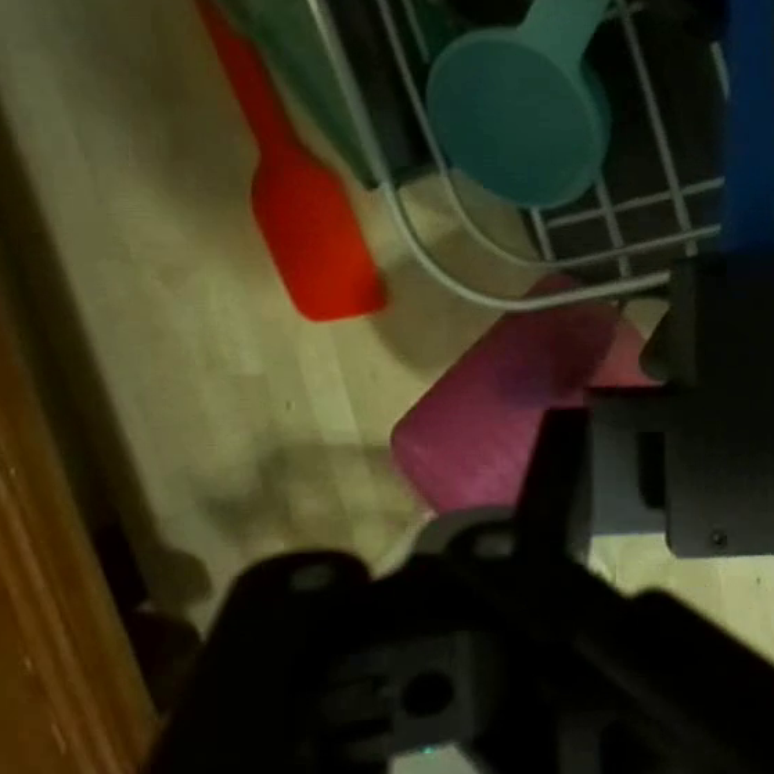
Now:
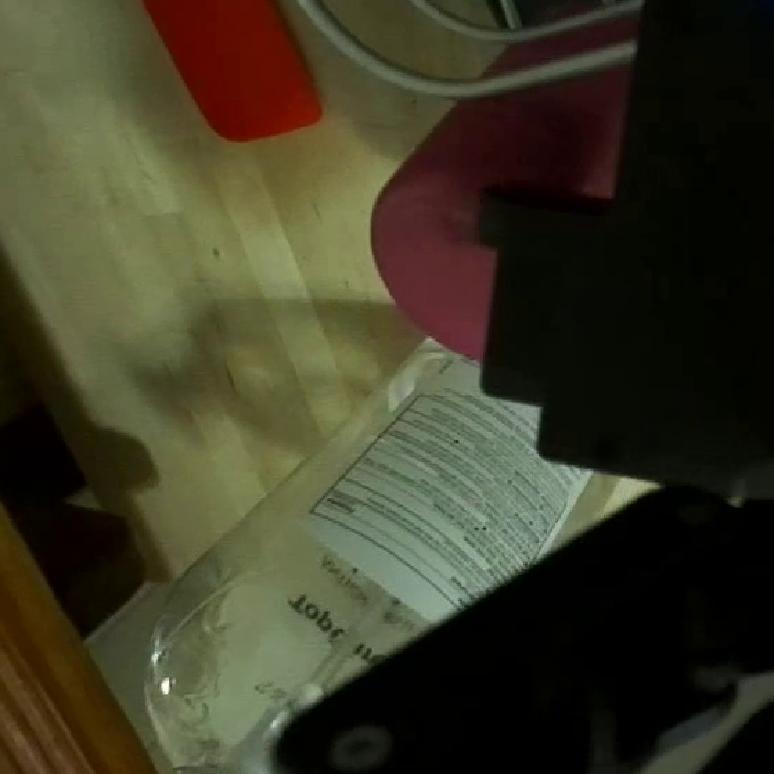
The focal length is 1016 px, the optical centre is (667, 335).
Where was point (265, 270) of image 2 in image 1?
[327, 421]
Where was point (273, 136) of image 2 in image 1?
[346, 317]
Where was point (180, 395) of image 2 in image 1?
[242, 522]
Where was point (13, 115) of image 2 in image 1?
[136, 294]
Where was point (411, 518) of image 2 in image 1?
hidden
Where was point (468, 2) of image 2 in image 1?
[516, 237]
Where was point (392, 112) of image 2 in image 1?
[444, 309]
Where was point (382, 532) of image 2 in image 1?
hidden
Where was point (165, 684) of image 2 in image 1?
hidden
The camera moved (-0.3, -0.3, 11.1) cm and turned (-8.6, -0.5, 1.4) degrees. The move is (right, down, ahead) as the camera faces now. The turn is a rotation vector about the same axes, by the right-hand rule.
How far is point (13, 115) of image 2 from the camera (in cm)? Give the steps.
Match in image 1: (136, 294)
Lens distortion: small
Without the rotation = (136, 294) rotated by (8.6, 0.5, -1.4) degrees = (136, 153)
Disparity in x = 136 - 13 = 123 px
Pixels from centre = 136 - 667 = -531 px
Depth = (focal length * move right - pixels from centre * move ahead) / disparity = (1016 * (-0.3) - (-531) * 11.1) / 123 = (-304.8 - (-5894.1)) / 123 = 5589.3 / 123 = 45.4 cm
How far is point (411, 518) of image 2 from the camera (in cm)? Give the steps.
Match in image 1: hidden, so can't triangulate
Estimated depth: about 31.6 cm
